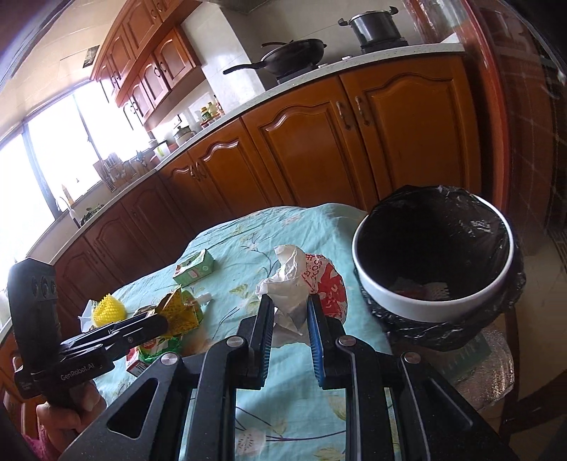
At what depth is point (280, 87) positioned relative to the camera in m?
0.671

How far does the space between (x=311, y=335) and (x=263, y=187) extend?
3.401ft

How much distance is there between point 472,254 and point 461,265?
32 millimetres

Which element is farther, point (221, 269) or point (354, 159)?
point (354, 159)

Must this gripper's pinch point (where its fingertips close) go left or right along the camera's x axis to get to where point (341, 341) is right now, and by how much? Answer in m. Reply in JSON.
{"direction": "right", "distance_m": 0.020}

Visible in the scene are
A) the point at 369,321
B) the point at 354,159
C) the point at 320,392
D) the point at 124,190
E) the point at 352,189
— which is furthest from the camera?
the point at 124,190

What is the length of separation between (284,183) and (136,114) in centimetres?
172.6

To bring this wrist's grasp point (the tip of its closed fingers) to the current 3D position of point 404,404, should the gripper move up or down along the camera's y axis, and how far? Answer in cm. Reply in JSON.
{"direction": "down", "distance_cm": 1.7}

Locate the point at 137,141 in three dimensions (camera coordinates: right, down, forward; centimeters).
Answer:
(-150.7, -102.2, 162.1)

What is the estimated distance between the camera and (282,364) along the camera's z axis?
0.200 m

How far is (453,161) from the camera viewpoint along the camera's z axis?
0.590m

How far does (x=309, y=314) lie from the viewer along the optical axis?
0.346 ft

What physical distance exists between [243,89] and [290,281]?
130.0cm

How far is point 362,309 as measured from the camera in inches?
8.45

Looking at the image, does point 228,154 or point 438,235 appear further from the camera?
point 228,154

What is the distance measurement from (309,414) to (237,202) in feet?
3.881

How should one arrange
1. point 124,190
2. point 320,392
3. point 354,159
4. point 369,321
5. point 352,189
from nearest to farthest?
1. point 320,392
2. point 369,321
3. point 354,159
4. point 352,189
5. point 124,190

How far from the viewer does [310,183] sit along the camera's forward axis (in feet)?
3.100

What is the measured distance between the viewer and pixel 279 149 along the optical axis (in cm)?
88.8

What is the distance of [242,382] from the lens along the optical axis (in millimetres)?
66

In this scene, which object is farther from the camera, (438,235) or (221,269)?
(221,269)

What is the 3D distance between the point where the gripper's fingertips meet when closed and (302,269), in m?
0.022

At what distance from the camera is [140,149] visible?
160.9 cm

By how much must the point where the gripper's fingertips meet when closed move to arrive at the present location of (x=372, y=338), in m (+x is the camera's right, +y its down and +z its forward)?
(0.080, 0.054, 0.054)

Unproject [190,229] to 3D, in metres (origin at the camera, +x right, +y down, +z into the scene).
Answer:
(-0.777, -0.114, 1.619)

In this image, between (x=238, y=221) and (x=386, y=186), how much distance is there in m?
0.591

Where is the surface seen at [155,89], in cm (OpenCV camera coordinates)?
(-103.0, -120.1, 114.3)
